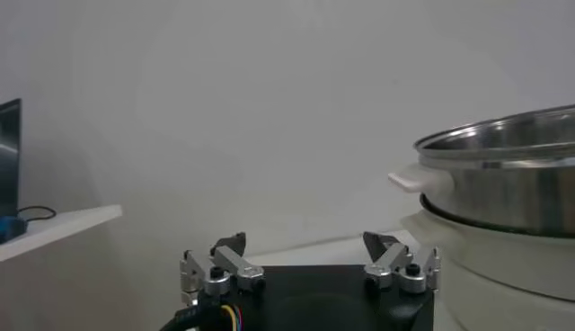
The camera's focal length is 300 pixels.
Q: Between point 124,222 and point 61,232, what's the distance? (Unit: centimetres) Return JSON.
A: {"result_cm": 33.0}
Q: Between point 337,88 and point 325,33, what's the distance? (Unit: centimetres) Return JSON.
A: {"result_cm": 11.8}
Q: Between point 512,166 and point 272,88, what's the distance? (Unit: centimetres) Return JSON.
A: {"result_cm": 50.7}
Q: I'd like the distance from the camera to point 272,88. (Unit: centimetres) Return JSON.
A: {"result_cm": 65.7}
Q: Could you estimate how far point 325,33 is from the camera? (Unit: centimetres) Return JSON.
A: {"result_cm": 62.8}
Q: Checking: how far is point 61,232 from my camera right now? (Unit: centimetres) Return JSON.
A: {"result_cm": 43.2}
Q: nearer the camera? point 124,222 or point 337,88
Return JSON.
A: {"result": "point 337,88"}
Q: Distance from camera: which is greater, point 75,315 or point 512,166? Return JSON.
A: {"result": "point 75,315"}
